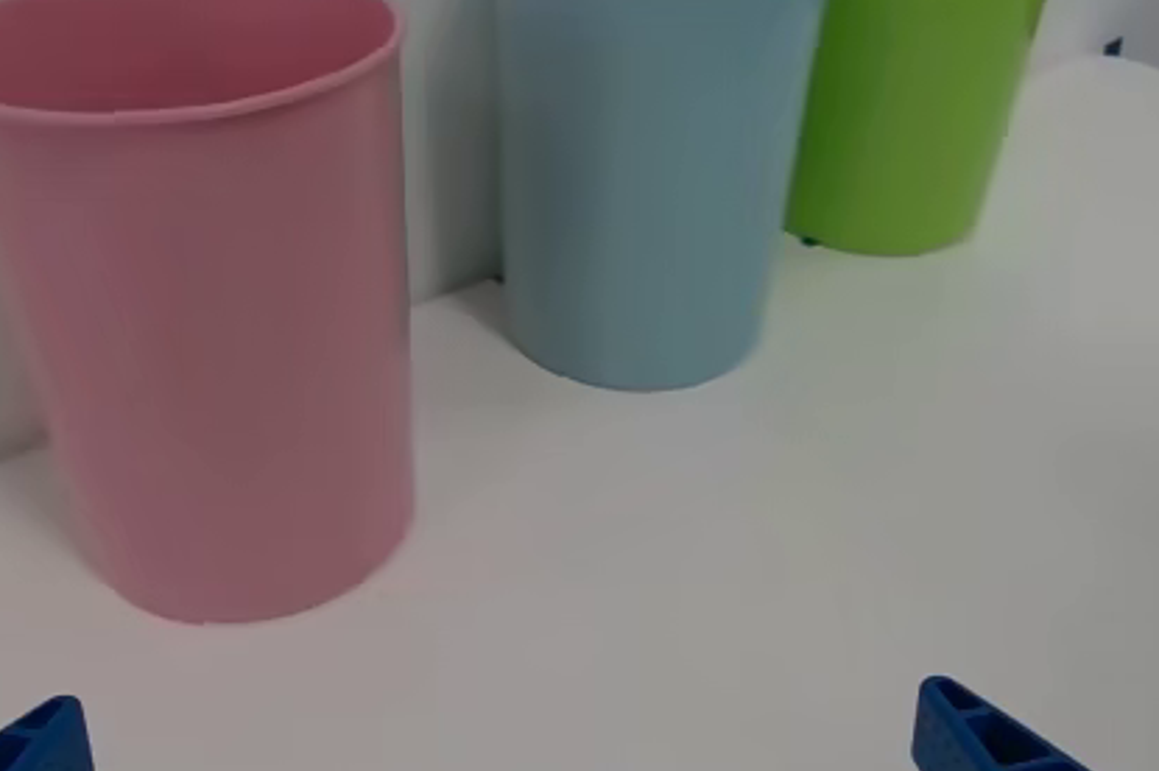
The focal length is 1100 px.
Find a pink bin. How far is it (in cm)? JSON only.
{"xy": [196, 291], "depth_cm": 35.8}
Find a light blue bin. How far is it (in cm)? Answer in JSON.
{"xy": [657, 141], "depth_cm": 49.8}
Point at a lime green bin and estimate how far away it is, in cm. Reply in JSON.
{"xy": [920, 40], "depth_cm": 61.9}
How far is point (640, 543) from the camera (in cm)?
49.2
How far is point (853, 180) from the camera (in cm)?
67.7
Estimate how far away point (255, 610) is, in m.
0.452
